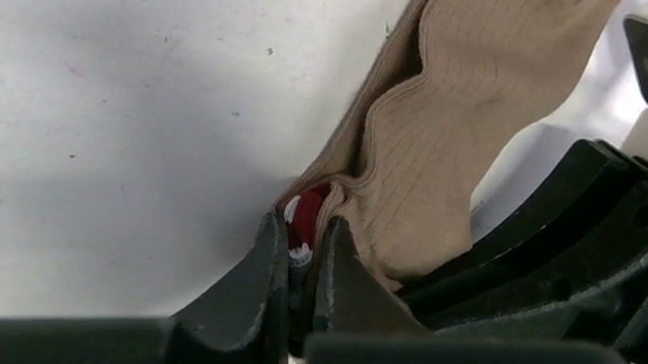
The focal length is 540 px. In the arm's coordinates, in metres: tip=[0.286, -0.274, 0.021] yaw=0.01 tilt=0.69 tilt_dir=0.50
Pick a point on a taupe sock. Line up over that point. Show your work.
Taupe sock: pixel (516, 37)
Where the gripper would land: (295, 209)
Offset right in the picture ≈ 0.080 m
Offset up in the picture ≈ 0.037 m
Picture right, in the arm's axes = (cos(yaw), sin(yaw)) = (cos(0.01), sin(0.01)) = (1.000, 0.010)
Picture up, in the arm's axes = (-sin(yaw), cos(yaw)) = (-0.010, 1.000)
Move = offset right * picture right + offset up * picture up = 0.080 * (1.000, 0.010) + 0.037 * (-0.010, 1.000) = (0.080, 0.038) m
Goal = tip + move = (0.286, -0.274) + (0.080, 0.038) = (0.366, -0.236) m
Distance to move = sqrt(0.080^2 + 0.038^2) = 0.089 m
Lined up before the move (within 0.02 m)? 0.089 >= 0.02, so no
